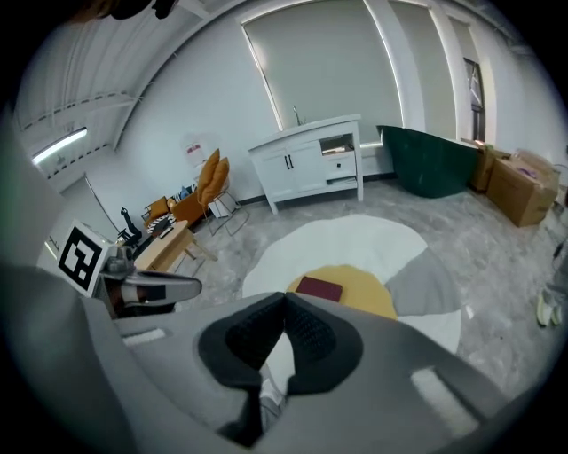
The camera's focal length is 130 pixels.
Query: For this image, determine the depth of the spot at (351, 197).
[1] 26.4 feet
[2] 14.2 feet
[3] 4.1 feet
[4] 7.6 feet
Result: 3
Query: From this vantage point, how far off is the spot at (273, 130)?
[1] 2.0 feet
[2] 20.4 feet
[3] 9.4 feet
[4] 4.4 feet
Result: 4
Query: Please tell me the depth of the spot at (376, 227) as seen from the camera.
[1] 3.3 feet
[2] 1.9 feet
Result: 2
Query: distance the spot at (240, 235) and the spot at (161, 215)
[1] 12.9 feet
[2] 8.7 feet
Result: 2
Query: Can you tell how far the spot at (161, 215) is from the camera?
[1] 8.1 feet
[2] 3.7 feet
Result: 1
